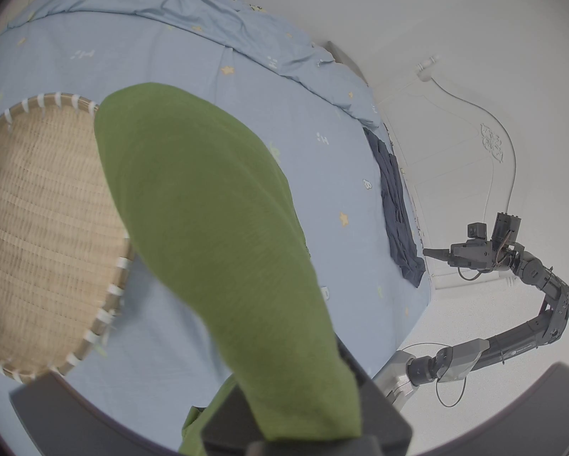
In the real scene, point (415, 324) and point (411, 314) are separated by 2.9 inches, point to point.
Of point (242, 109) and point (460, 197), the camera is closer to point (242, 109).
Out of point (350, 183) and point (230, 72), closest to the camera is point (230, 72).
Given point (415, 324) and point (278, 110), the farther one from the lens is point (415, 324).
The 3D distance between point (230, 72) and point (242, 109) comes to 4.9 inches.
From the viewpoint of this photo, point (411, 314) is 22.3 inches away.
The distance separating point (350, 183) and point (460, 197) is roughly 29.0 inches.
